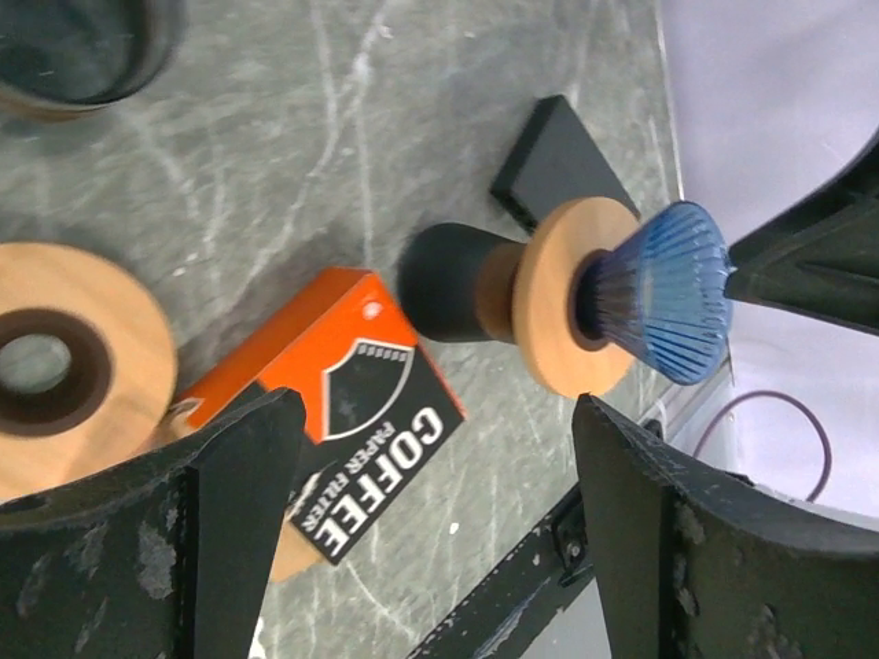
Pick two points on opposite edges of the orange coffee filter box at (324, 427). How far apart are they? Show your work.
Actual size ≈ 13.9 cm
Opposite edges: (247, 339), (390, 502)
Apparent size = √((390 − 247)² + (502 − 339)²) = 217 px
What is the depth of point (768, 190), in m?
0.649
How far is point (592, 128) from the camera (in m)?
0.554
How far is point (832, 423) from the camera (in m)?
0.758
